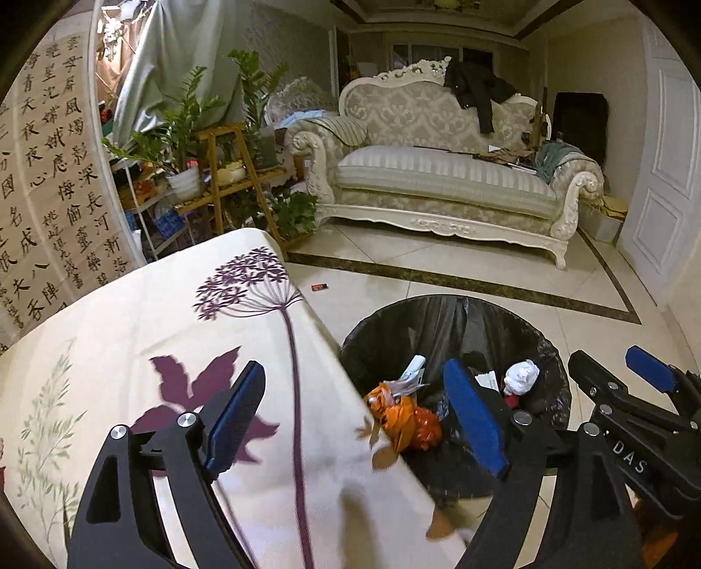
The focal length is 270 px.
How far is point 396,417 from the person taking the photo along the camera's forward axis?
0.806 feet

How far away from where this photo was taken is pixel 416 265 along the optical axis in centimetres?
137.3

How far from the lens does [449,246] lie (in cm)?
149.5

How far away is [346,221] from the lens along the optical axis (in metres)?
1.747

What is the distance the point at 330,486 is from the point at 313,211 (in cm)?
141.4

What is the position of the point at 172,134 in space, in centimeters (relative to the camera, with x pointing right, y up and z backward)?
(-75.5, 66.7, -78.1)

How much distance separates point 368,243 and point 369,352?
1262 millimetres

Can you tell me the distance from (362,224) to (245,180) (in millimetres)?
839

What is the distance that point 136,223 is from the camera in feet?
3.056

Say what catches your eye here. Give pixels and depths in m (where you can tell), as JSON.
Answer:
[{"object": "sofa", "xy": [443, 174], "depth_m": 1.239}, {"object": "white door", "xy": [666, 174]}, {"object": "crumpled white tissue", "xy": [522, 377], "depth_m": 0.276}, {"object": "black bag", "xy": [438, 324], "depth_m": 0.361}, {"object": "orange wrapper", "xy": [405, 420], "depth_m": 0.249}, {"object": "small red scrap", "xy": [319, 287], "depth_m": 1.267}]

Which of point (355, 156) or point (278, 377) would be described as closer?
point (278, 377)

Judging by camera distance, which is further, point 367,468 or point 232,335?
point 232,335

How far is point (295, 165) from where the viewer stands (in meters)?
2.501

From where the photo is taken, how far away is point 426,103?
152.3 centimetres

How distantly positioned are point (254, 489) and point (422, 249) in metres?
1.473

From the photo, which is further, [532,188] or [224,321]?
[532,188]

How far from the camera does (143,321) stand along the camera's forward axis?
0.772 feet

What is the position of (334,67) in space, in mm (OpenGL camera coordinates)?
(-345, 3953, -3433)
